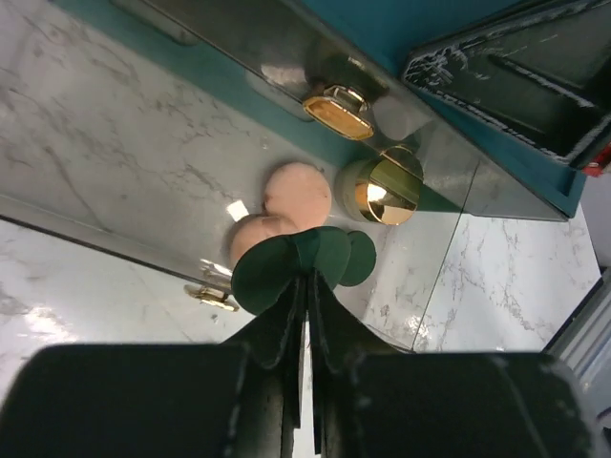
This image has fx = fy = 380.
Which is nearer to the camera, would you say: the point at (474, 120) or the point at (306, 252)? The point at (306, 252).
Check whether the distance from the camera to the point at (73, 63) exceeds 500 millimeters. Nope.
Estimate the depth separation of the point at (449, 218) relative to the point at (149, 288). 136 millimeters.
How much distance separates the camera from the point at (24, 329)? 242 millimeters.
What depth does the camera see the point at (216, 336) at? 301 millimeters.
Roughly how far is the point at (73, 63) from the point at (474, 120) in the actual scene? 250 millimeters.
